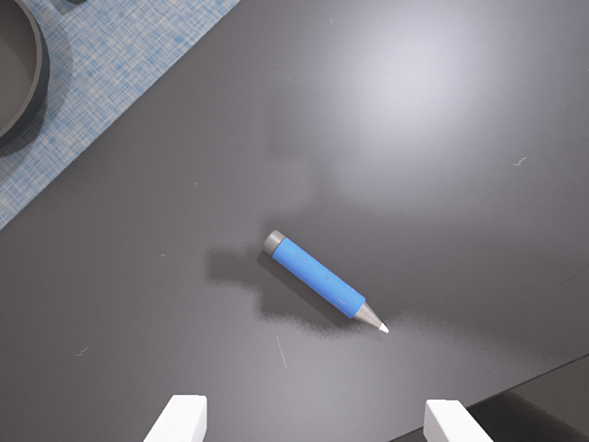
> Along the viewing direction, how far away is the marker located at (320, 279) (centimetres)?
22.1 centimetres.
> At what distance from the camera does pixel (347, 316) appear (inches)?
9.1 inches.
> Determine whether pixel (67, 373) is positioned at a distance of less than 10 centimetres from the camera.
No.
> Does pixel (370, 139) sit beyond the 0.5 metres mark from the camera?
No.
